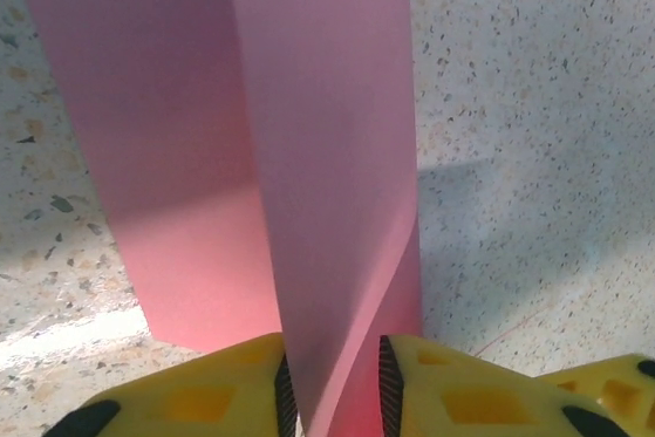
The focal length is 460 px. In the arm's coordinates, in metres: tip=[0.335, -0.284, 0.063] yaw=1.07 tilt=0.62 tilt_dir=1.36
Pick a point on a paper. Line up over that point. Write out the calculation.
Paper: pixel (215, 192)
Spot straight below the gripper: (244, 262)
Offset right in the picture ~ -0.008 m
Offset up in the picture ~ 0.022 m
Picture right, in the arm's axes = (cos(yaw), sin(yaw)) = (cos(1.07), sin(1.07)) = (0.480, 0.877)
Picture up, in the arm's axes = (-sin(yaw), cos(yaw)) = (-0.877, 0.480)
Move = offset right * picture right + offset up * picture up = -0.008 * (0.480, 0.877) + 0.022 * (-0.877, 0.480) = (-0.023, 0.004) m
Goal = tip + move = (0.335, -0.284) + (-0.023, 0.004) = (0.312, -0.280) m
Distance to move = sqrt((-0.023)**2 + 0.004**2) = 0.023 m
Lined up to begin with (within 0.02 m)? 0.023 >= 0.02, so no
